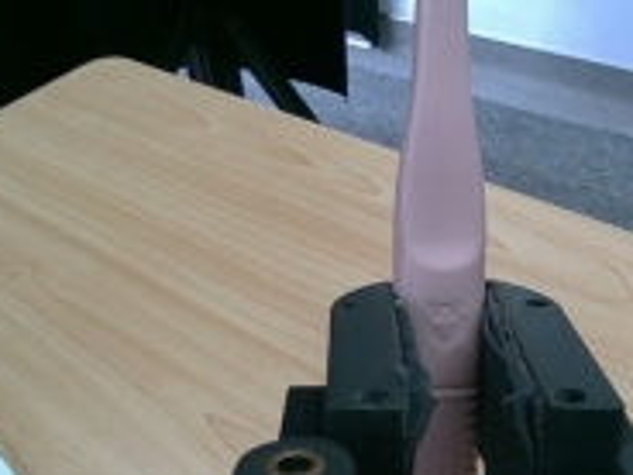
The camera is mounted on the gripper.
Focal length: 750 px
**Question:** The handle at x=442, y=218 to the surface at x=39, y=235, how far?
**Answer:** 39.7cm

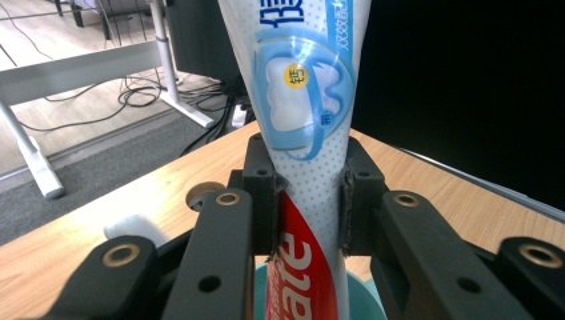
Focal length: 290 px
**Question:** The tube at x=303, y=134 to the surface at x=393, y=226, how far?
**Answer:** 3.3cm

